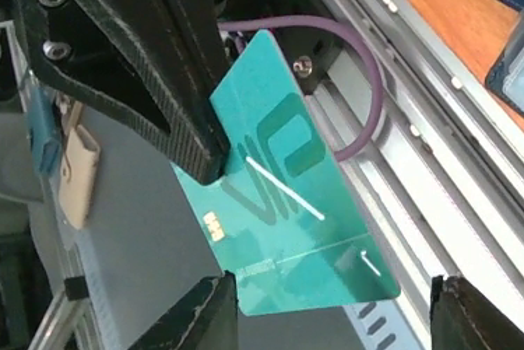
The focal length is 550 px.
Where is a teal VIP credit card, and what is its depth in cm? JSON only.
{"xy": [282, 223], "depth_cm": 11.8}
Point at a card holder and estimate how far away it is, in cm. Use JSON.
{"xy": [80, 157], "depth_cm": 65.4}
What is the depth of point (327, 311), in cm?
36.3
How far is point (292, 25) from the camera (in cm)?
37.8
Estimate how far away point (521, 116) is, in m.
0.263
